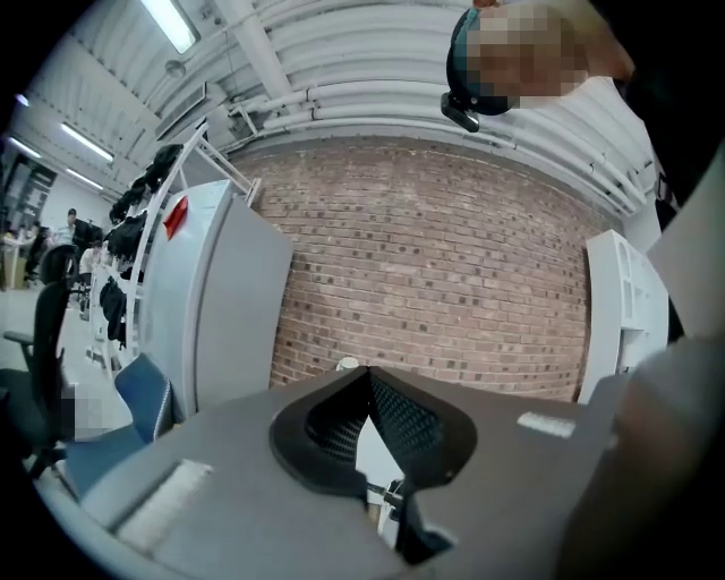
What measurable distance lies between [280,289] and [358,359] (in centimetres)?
55.2

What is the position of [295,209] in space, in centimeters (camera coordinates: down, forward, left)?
(-50.8, 104.4, 45.7)

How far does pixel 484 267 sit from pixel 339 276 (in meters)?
0.808

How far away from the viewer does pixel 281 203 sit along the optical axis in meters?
1.070

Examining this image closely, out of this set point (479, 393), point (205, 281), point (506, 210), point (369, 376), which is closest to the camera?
point (479, 393)

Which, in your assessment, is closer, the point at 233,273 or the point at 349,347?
the point at 233,273

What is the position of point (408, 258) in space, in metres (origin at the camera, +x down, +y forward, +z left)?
(-0.141, 0.898, -0.239)

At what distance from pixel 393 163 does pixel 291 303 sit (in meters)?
1.114

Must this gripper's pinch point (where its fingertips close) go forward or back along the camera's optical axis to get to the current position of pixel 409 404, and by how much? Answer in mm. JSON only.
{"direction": "back", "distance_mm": 43}

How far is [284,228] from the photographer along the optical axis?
3.382 feet

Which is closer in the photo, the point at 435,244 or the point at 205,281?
the point at 205,281

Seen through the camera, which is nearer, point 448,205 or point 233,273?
point 233,273

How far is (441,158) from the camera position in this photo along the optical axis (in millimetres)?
976

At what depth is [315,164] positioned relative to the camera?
1091mm

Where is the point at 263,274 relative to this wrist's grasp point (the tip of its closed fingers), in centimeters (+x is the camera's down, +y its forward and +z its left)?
(-10.0, 59.9, 46.0)

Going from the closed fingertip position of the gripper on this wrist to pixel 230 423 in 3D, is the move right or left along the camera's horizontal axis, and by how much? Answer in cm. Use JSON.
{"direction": "left", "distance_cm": 5.8}

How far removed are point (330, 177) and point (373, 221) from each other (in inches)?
18.75

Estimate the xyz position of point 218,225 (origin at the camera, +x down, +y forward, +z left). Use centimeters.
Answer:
(-18.8, 43.3, 46.3)

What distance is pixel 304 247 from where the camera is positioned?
3.245 ft

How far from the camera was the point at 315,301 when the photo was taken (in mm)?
929

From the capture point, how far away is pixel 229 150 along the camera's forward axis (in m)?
1.153

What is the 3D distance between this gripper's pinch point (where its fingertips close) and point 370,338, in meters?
0.783

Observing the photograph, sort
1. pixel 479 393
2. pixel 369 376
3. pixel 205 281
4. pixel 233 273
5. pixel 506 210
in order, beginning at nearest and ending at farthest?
pixel 479 393 → pixel 369 376 → pixel 205 281 → pixel 233 273 → pixel 506 210

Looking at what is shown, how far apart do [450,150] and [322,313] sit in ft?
4.689

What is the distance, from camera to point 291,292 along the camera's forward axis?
3.136ft

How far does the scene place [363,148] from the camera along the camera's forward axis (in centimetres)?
106.4

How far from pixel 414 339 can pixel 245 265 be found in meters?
0.836
